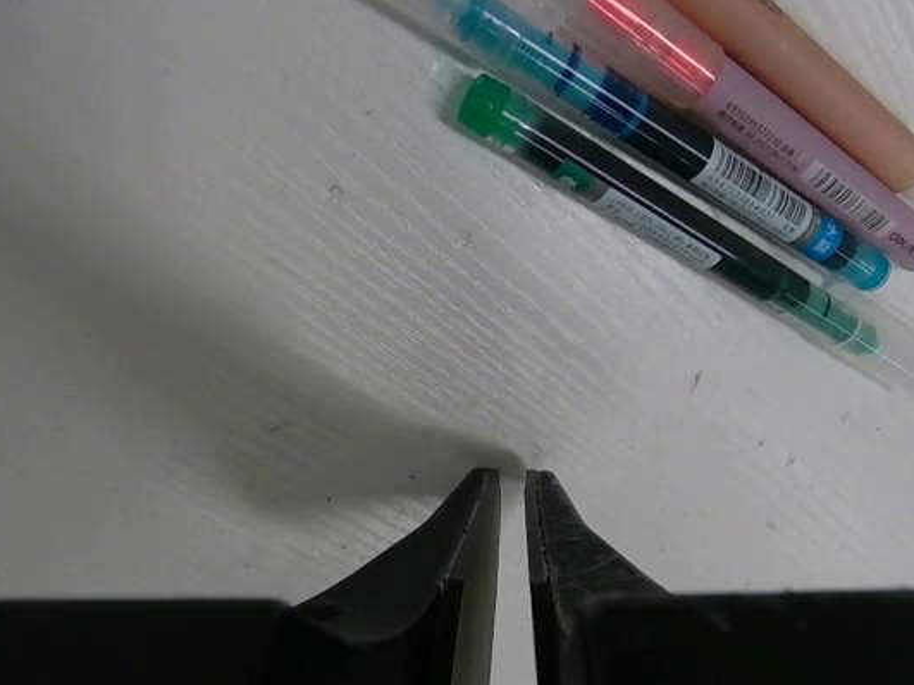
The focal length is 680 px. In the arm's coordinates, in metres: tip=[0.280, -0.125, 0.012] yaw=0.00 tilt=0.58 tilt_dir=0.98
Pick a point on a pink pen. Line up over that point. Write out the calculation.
Pink pen: at (622, 19)
Where the gripper would land: (507, 476)
Error right in the image ~ 0.019 m
Error up in the image ~ 0.089 m
Image right, in the arm's axes = (cos(yaw), sin(yaw)) = (cos(0.00), sin(0.00)) = (1.000, 0.000)
Image up, in the arm's axes = (-sin(yaw), cos(yaw)) = (0.000, 1.000)
Move = error right * image right + error up * image up = 0.019 * (1.000, 0.000) + 0.089 * (0.000, 1.000) = (0.019, 0.089) m
Target = tip + move = (0.280, -0.125) + (0.019, 0.089) = (0.299, -0.036) m
Length of the move = sqrt(0.019**2 + 0.089**2) = 0.091 m
Lined up before moving (within 0.02 m)? 0.091 >= 0.02, so no
